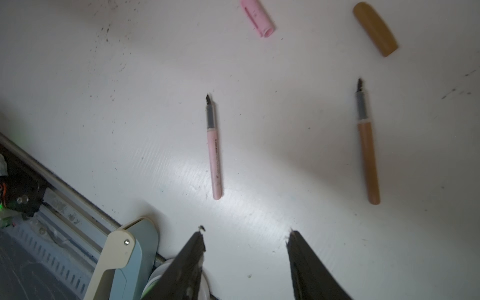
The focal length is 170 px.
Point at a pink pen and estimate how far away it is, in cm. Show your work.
Location: (212, 135)
Edge pixels: (209, 97), (217, 199)
Size in pixels = sqrt((217 - 209)^2 + (199 - 97)^2) = 102 px
Real size: about 12.0 cm
Distance = focal length * real size / size in pixels = 170 * 12.0 / 102 = 20.0 cm
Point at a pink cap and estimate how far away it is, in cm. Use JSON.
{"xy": [254, 9], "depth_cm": 19.5}
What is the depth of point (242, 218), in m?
0.209
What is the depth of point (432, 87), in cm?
16.7
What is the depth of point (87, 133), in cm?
25.6
